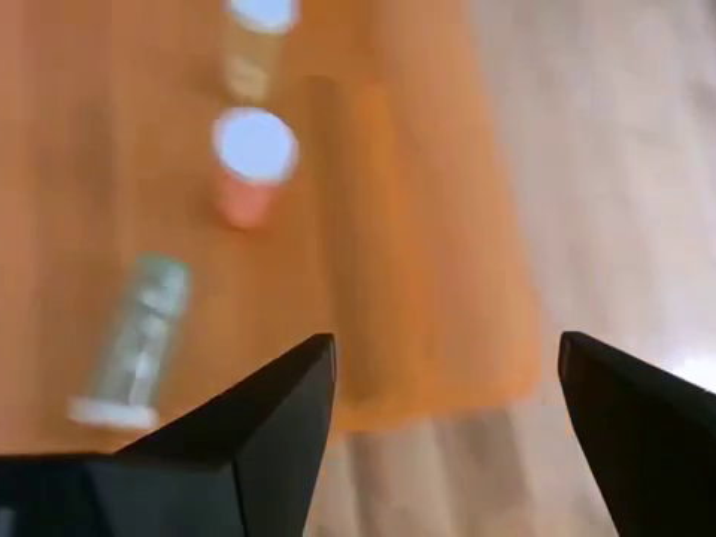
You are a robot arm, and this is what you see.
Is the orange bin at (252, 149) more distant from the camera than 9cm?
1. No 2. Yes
2.

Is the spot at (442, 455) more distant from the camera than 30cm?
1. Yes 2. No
2.

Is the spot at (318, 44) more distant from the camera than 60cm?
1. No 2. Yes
1.

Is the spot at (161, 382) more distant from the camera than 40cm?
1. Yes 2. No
2.

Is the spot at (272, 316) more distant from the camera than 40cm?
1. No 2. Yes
1.

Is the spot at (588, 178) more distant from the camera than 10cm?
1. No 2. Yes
2.

